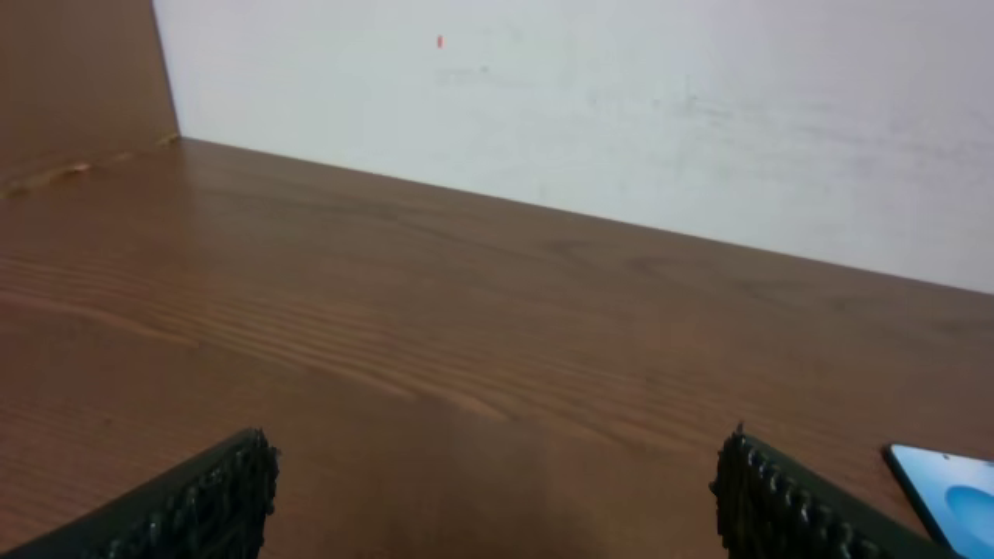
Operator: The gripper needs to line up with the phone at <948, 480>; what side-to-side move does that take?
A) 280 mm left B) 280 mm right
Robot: B) 280 mm right
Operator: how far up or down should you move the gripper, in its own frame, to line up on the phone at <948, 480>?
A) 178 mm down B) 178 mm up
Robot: A) 178 mm down
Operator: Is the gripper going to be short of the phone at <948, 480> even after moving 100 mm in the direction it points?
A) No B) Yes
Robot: B) Yes
